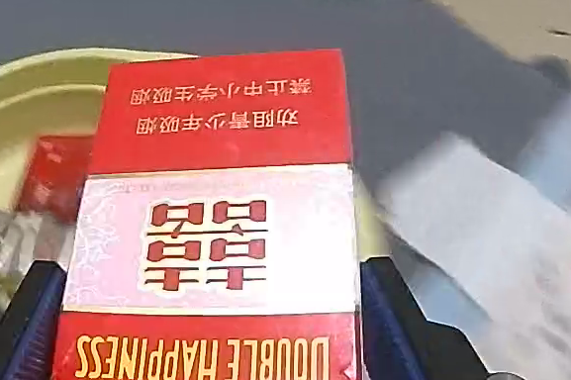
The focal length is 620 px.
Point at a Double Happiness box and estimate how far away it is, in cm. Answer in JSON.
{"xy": [205, 342], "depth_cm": 10.1}
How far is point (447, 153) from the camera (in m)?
0.30
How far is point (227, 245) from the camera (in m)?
0.11
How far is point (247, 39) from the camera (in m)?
0.39
